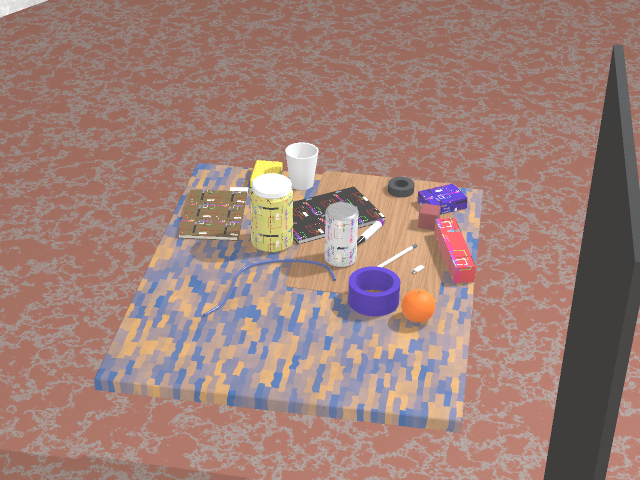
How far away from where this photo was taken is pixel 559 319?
12.683ft

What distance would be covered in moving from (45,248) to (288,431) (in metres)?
1.213

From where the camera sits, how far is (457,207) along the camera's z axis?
2.725 m

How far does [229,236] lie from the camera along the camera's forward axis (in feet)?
8.578

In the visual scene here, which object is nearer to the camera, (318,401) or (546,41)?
(318,401)

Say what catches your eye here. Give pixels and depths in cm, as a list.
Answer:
- can (341, 234): 249.1 cm

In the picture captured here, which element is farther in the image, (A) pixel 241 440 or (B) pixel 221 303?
(A) pixel 241 440

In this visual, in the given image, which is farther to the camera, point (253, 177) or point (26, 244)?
point (26, 244)

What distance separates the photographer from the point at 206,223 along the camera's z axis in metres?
2.655

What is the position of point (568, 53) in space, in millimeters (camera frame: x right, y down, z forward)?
(1103, -828, 5497)

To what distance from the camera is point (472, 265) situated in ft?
8.153

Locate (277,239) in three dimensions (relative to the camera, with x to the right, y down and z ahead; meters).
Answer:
(-0.088, -0.001, 2.560)

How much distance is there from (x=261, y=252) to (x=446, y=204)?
0.430 metres

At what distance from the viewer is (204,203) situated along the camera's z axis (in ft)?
8.932

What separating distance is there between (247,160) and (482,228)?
3.111ft

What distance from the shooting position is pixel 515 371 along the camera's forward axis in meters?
3.650

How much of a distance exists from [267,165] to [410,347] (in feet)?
2.268

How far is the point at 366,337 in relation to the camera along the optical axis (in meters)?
2.350
